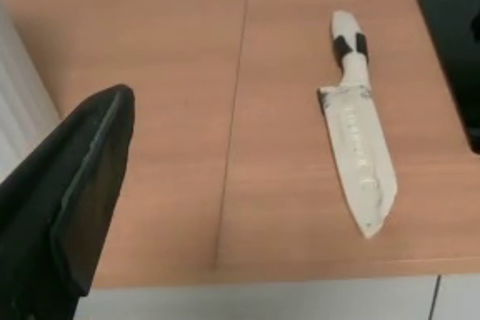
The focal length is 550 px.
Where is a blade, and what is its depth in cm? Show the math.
Location: (359, 144)
Edge pixels: (338, 165), (387, 151)
Size in the image = √((387 - 338)² + (165 - 151)²) = 51 px
Actual size ≈ 3.9 cm
Distance = focal length · actual size / size in the image = 550 · 3.9 / 51 = 42.1 cm
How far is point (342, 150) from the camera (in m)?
0.408
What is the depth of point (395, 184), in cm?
38.2
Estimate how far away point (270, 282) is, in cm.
35.0
